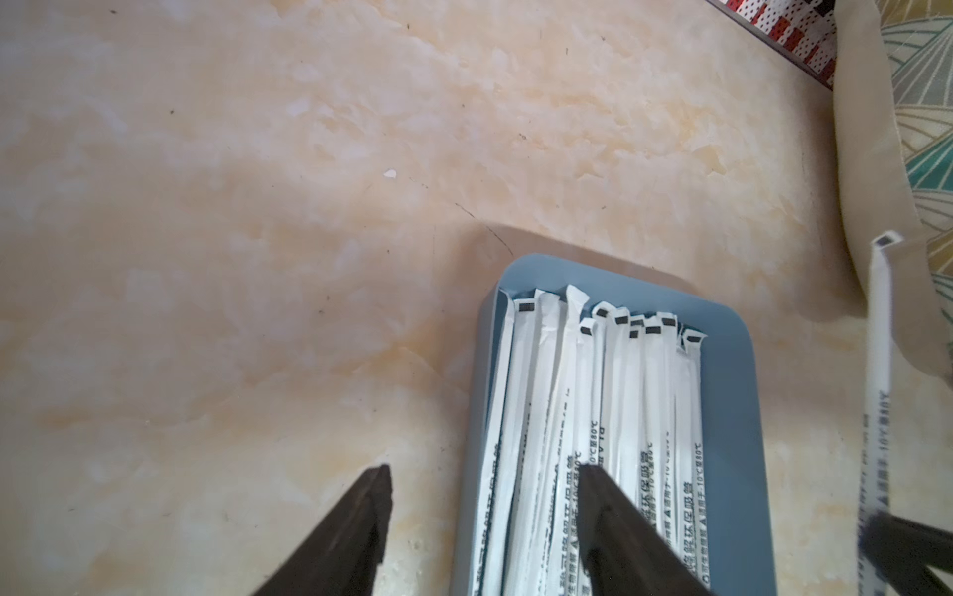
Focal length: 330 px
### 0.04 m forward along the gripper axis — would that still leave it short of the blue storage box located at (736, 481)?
Yep.

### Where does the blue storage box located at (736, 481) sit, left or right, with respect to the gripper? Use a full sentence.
From the hand's current position, the blue storage box located at (736, 481) is to the right.

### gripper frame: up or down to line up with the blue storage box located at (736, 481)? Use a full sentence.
In the gripper's own frame, the vertical direction toward the blue storage box located at (736, 481) is down.

